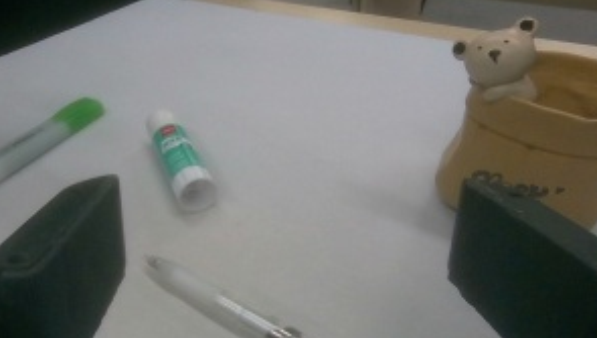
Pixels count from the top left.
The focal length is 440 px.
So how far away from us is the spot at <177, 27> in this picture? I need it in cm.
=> 53.4 cm.
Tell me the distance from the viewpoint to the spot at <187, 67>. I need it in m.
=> 0.441 m.
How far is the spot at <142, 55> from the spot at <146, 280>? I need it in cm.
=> 32.0 cm.
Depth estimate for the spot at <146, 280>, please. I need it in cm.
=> 22.8 cm.
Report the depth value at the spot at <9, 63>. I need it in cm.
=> 47.2 cm.
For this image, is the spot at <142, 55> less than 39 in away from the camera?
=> Yep.
